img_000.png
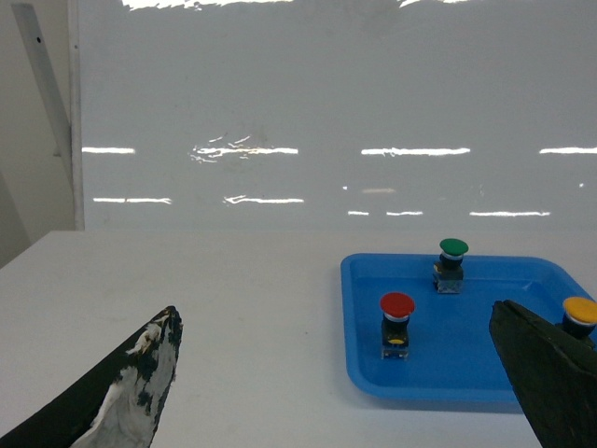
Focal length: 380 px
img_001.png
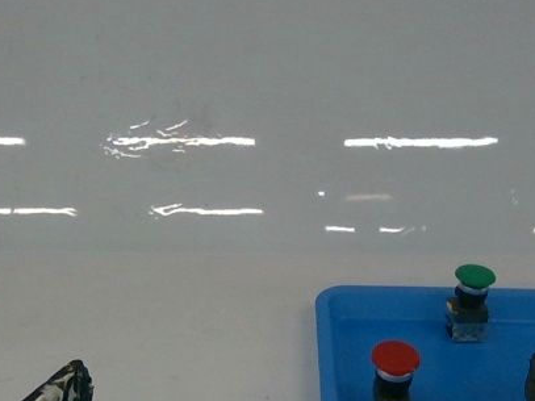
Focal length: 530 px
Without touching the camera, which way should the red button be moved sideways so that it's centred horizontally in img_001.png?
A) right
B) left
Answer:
B) left
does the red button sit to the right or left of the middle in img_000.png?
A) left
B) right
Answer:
B) right
